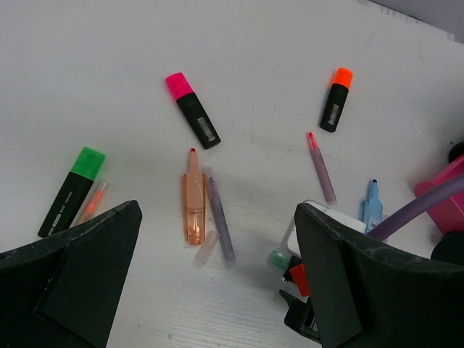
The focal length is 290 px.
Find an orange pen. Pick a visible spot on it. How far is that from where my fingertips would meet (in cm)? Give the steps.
Where the fingertips would meet: pixel (216, 208), depth ~ 14.9 cm
Orange pen: pixel (193, 198), depth ~ 33.1 cm
Forward = object depth - fingertip depth = 33.1 - 14.9 = 18.2 cm
Right of the fingertips ~ -3.3 cm
Down from the fingertips ~ 0.8 cm
Total distance = sqrt(forward**2 + right**2 + down**2) = sqrt(18.2**2 + (-3.3)**2 + 0.8**2) = 18.5 cm
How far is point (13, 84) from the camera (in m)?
0.33
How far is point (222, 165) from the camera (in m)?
0.36
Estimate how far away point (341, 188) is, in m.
0.39
